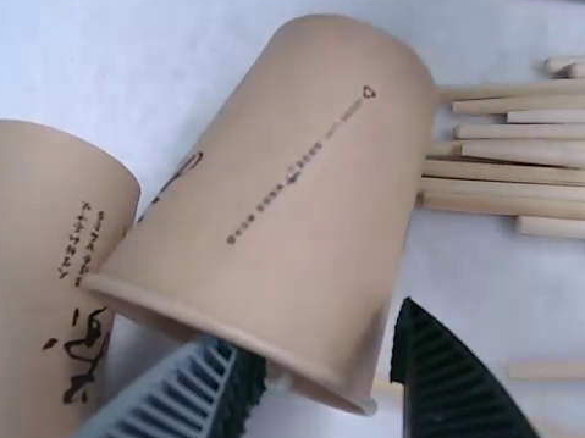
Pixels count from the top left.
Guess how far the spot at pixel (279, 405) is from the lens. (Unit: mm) 156
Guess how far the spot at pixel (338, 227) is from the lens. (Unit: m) 0.112
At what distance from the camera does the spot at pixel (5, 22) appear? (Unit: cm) 20.0
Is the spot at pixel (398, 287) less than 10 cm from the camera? No
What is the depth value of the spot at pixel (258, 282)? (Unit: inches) 4.0
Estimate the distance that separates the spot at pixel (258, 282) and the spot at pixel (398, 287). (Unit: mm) 68
